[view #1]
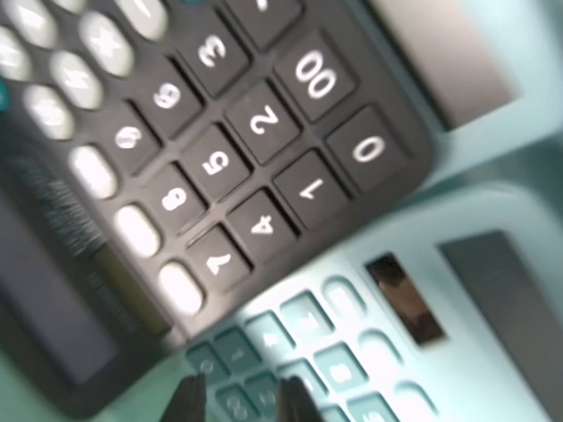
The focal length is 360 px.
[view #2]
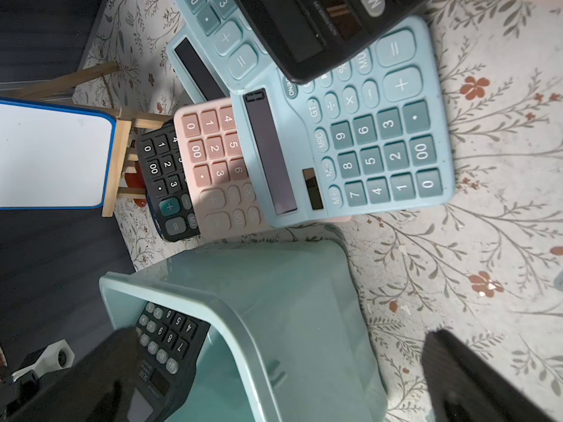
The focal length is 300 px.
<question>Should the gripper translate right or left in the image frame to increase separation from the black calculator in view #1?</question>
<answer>right</answer>
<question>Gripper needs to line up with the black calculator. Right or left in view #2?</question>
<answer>left</answer>
